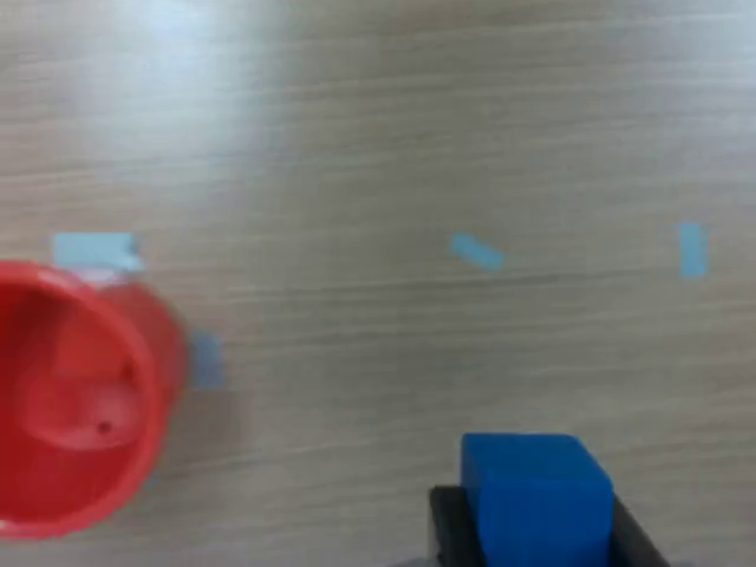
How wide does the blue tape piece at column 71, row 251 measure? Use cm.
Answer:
Looks like 1.4 cm.
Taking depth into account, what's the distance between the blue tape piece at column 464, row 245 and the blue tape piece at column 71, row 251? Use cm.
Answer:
It comes to 16.6 cm.
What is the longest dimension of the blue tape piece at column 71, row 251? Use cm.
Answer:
Looks like 3.4 cm.
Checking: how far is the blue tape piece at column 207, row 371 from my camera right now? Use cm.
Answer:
Maybe 31.5 cm.
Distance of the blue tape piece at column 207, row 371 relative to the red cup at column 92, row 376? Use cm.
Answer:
About 5.0 cm apart.
